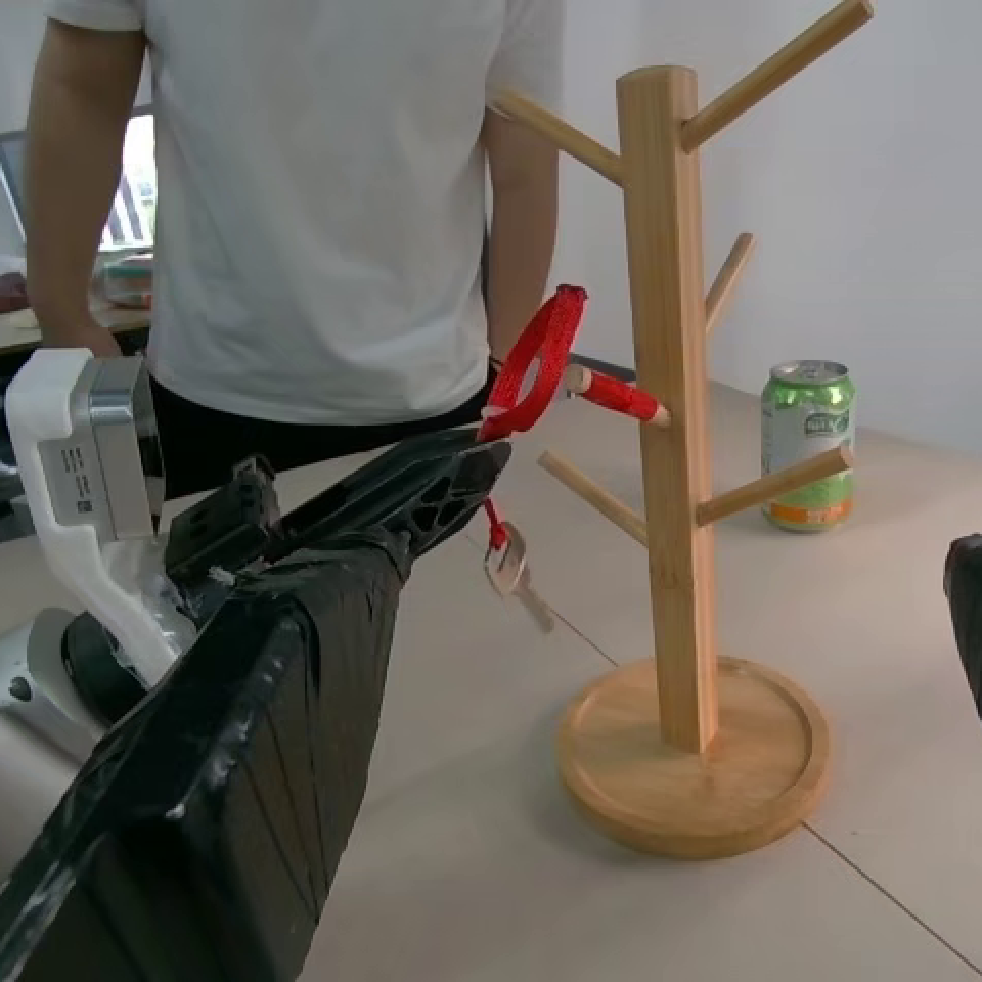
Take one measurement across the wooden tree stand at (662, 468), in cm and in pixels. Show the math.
Physical size ≈ 29.1 cm
Endpoints: (643, 849), (682, 69)
Apparent size = √((682 - 643)² + (849 - 69)²) = 781 px
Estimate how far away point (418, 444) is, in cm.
24.7
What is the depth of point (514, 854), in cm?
34.4
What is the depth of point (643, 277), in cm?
27.7
